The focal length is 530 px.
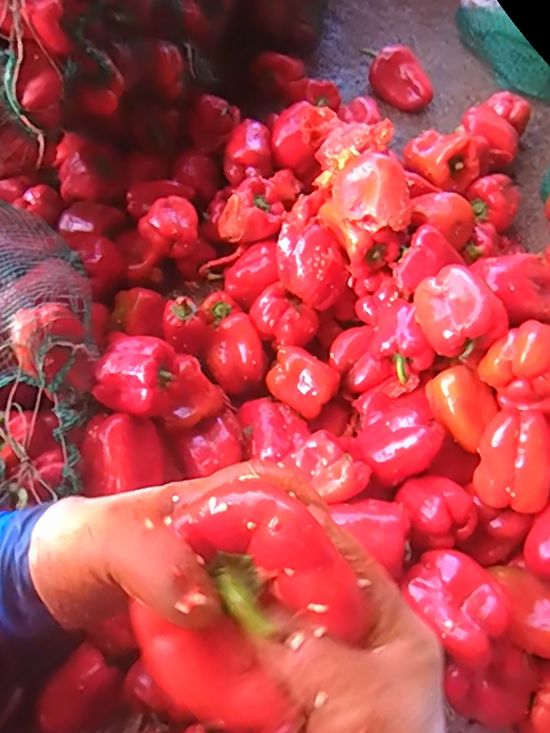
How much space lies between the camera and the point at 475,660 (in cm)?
54.4

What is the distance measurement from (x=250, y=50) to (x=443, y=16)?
49.6 cm

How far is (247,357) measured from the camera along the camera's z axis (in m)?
0.750

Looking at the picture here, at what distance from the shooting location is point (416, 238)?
0.736 metres

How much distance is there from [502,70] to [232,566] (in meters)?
1.213

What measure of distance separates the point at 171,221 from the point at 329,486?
1.462 ft

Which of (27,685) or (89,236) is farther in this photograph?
(89,236)

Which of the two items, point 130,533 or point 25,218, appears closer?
point 130,533

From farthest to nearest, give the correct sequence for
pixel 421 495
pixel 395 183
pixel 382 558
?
pixel 395 183, pixel 421 495, pixel 382 558

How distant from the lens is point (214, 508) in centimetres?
24.5

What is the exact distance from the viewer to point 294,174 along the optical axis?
884 mm

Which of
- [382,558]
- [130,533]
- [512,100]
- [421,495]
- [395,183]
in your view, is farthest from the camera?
[512,100]

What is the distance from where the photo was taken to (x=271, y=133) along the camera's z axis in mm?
865

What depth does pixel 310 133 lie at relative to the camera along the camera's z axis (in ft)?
2.762

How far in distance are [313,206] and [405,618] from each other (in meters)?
0.633

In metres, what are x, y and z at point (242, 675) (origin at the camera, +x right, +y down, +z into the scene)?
(-0.015, 0.145, 0.247)

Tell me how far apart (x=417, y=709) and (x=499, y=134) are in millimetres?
957

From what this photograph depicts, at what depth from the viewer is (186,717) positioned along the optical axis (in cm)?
60.8

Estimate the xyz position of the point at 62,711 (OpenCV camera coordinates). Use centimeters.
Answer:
(-24.1, 39.2, 59.8)

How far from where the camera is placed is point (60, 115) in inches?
26.05

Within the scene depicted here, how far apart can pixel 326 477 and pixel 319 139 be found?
0.543 meters

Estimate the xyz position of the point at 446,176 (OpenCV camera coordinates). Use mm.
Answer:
(286, -316, 875)

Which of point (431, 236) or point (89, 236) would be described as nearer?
point (431, 236)
